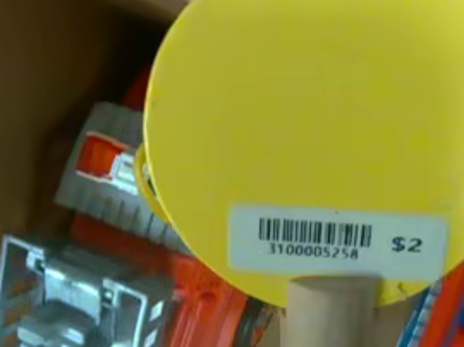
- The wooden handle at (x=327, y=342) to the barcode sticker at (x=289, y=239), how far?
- About 0.016 meters, straight-line.
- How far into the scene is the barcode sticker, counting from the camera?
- It's about 0.080 meters away.
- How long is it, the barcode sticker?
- It measures roughly 0.031 meters.
